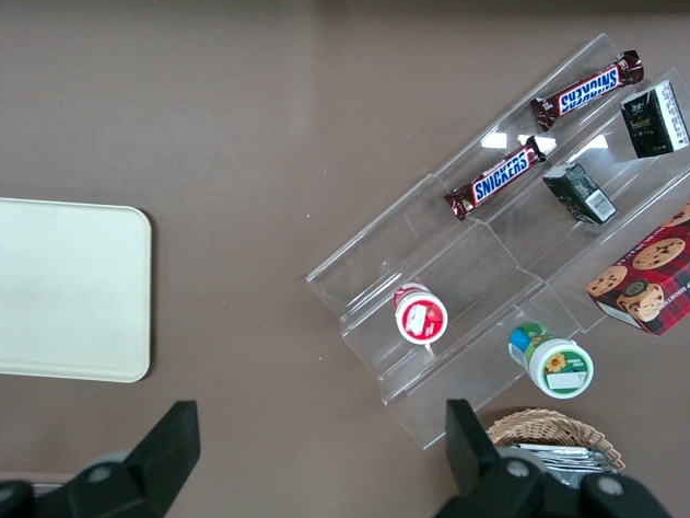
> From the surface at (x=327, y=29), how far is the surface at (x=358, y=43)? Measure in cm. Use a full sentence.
The segment joining the surface at (x=327, y=29) and the surface at (x=358, y=43) has a length of 4.4 centimetres.
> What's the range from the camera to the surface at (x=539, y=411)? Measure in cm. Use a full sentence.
The depth at the surface at (x=539, y=411) is 60.6 centimetres.
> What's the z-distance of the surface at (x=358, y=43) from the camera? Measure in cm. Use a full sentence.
The estimated depth of the surface at (x=358, y=43) from the camera is 57.0 centimetres.
